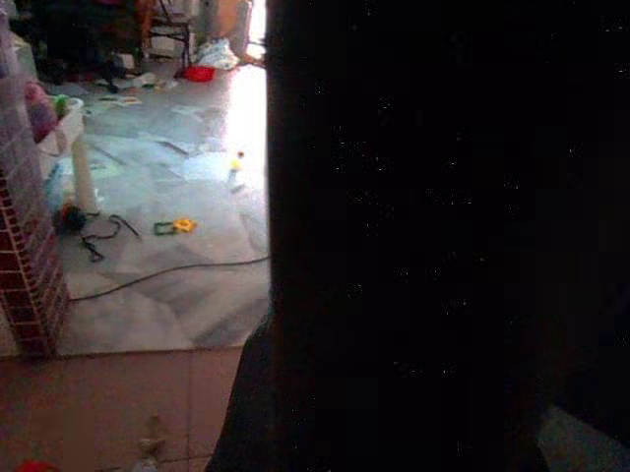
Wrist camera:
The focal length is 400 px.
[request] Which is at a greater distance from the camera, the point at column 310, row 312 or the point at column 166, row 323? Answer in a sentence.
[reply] The point at column 166, row 323 sits farther back.
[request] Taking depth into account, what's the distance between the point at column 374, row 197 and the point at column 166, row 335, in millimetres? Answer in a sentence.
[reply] The distance is about 1105 mm.
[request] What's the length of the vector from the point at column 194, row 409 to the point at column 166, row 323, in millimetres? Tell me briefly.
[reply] Approximately 272 mm.
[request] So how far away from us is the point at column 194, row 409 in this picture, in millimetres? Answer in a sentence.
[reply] That's 898 mm.
